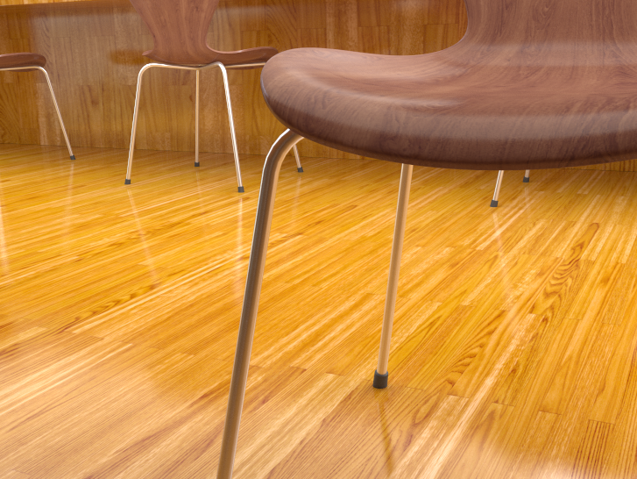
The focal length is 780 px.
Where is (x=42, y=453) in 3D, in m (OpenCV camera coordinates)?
(-0.29, 0.22, 0.81)

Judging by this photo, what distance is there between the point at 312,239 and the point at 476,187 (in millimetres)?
708

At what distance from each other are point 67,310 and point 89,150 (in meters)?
2.06

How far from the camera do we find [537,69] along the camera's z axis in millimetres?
709

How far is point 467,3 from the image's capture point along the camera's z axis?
0.75 meters

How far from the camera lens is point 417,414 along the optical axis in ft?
2.84

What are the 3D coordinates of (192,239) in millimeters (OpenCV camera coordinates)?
(-272, -1, 1680)

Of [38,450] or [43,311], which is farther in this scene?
[43,311]

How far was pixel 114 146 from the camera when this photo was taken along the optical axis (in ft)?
10.6

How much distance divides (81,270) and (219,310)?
1.26 ft

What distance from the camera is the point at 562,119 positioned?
0.45 metres

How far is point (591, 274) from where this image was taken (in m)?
1.35

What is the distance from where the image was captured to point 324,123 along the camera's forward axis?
51 cm

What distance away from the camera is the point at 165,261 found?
4.95 feet

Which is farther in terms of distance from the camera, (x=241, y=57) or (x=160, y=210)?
(x=241, y=57)

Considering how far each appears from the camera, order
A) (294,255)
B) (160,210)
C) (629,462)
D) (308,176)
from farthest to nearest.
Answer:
(308,176), (160,210), (294,255), (629,462)

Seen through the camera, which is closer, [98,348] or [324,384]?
[324,384]

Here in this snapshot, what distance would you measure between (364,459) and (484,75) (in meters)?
0.39

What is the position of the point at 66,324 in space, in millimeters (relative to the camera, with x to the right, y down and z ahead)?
(-383, 128, 1186)

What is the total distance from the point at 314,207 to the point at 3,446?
48.0 inches

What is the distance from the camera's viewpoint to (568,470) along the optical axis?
2.45 ft

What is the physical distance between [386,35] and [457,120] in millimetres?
2196

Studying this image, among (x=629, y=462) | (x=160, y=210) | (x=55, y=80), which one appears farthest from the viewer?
(x=55, y=80)
